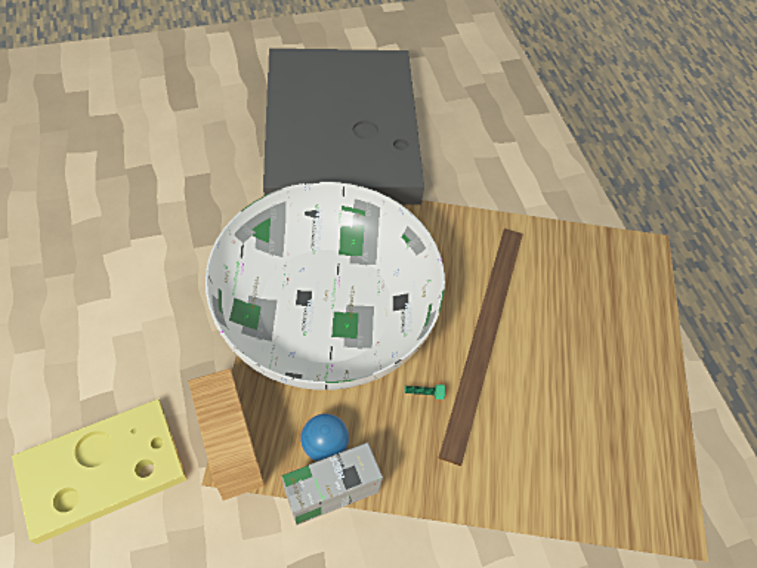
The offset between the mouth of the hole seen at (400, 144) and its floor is 0.6 cm.
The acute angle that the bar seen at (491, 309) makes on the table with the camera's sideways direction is 72 degrees.
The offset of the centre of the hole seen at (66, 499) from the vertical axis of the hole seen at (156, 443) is 7.7 cm.
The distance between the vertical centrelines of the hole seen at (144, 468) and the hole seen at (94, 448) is 4.5 cm.
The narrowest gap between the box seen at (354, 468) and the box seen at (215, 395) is 1.7 cm.
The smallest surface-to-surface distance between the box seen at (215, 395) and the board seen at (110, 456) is 2.4 cm.
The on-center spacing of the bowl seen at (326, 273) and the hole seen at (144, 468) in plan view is 21.4 cm.
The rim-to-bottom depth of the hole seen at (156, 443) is 0.8 cm.
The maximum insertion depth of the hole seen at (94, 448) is 0.7 cm.
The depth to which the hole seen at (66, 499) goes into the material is 1.0 cm.
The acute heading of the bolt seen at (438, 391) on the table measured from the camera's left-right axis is 3 degrees.
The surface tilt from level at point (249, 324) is 30 degrees.
